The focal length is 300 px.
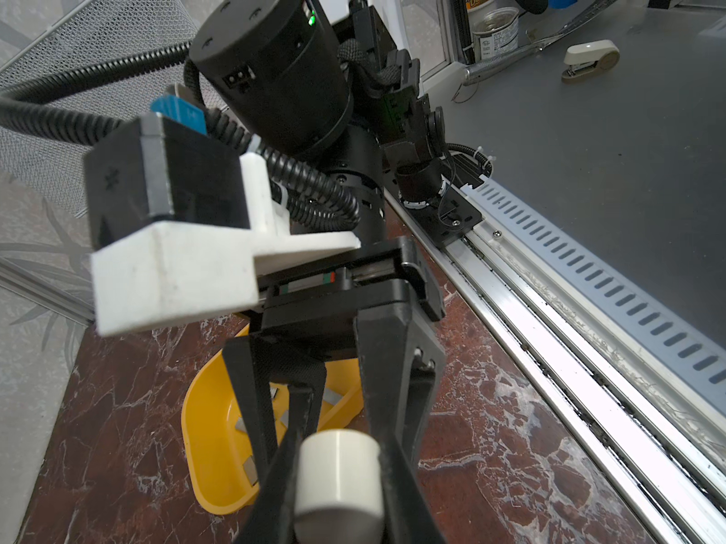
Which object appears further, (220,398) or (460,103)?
(460,103)

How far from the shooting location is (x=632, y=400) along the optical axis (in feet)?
0.87

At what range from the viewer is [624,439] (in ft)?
0.83

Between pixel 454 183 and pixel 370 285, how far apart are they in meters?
0.39

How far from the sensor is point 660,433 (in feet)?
0.81

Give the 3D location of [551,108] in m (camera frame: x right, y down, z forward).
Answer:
(0.283, -0.231, 0.480)

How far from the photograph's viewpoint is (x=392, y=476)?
7.3 centimetres

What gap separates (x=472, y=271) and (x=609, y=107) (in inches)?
11.64

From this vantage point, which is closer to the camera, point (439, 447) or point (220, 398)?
point (439, 447)

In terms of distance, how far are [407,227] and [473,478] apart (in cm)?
29.9

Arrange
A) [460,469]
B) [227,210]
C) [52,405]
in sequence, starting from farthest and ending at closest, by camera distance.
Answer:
1. [52,405]
2. [460,469]
3. [227,210]

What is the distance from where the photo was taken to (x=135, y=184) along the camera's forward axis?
0.202 ft

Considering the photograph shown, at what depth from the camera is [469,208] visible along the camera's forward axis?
422 millimetres

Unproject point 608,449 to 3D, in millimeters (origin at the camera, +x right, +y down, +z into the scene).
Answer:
(193, 131, 256)

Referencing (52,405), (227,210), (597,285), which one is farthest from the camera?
(52,405)

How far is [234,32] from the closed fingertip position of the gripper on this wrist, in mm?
147

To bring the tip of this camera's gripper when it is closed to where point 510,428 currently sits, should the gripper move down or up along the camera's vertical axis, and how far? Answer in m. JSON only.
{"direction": "down", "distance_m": 0.081}

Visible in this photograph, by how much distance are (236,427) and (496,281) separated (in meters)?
0.36

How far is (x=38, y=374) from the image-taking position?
0.57 meters

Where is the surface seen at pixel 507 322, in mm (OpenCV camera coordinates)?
(153, 50, 339)

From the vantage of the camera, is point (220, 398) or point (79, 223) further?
point (79, 223)

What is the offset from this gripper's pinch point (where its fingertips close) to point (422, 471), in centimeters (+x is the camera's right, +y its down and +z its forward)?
(6.1, 12.2, 19.4)

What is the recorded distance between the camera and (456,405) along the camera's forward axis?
1.013 feet

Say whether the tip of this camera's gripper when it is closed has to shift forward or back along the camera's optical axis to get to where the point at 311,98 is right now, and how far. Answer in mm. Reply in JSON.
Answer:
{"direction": "forward", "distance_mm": 44}

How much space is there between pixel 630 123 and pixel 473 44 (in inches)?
13.11

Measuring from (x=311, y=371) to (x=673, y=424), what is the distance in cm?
28.1

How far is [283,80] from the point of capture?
0.13m
